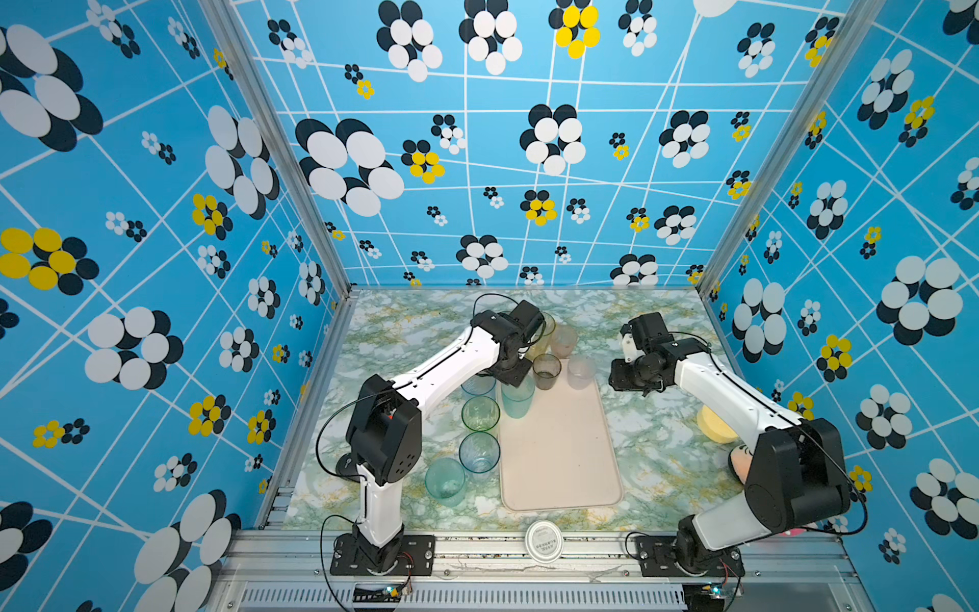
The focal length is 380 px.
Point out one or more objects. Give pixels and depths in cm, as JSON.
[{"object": "blue glass", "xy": [479, 456], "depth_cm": 86.0}, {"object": "teal glass lowest", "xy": [446, 480], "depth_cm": 83.9}, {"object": "beige plastic tray", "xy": [552, 457], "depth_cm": 87.7}, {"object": "aluminium front rail", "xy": [500, 573], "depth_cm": 73.8}, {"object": "white round lid", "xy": [544, 541], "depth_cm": 71.5}]
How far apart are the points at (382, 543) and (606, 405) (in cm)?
60.1
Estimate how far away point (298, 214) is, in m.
1.01
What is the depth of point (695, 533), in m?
0.65
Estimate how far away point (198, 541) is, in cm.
68.8
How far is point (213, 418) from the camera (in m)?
0.72
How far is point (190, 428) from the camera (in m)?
0.66
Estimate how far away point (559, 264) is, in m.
1.21
